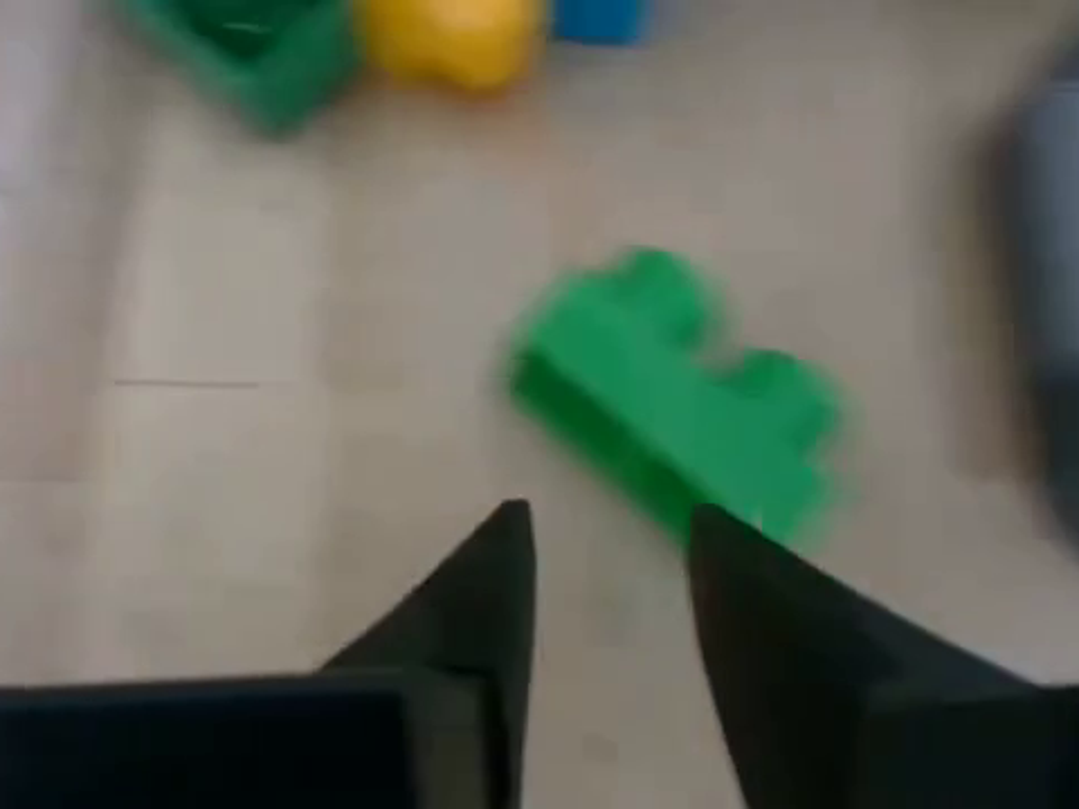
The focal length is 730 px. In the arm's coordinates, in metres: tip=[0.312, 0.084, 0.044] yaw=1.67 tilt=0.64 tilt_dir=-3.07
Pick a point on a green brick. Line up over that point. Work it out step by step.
Green brick: at (679, 421)
Spot straight below the gripper: (596, 555)
Offset right in the image ≈ 0.012 m
Offset up in the image ≈ 0.022 m
Image right, in the arm's axes = (cos(yaw), sin(yaw)) = (cos(1.67), sin(1.67)) = (-0.099, 0.995)
Image up, in the arm's axes = (-sin(yaw), cos(yaw)) = (-0.995, -0.099)
Move = offset right · image right + offset up · image up = 0.012 · (-0.099, 0.995) + 0.022 · (-0.995, -0.099) = (-0.023, 0.010) m
New position = tip + move = (0.312, 0.084) + (-0.023, 0.010) = (0.289, 0.094) m
Distance to move = √((-0.023)² + 0.010²) = 0.025 m
Already lined up (within 0.02 m)? 0.025 ≥ 0.02, so no
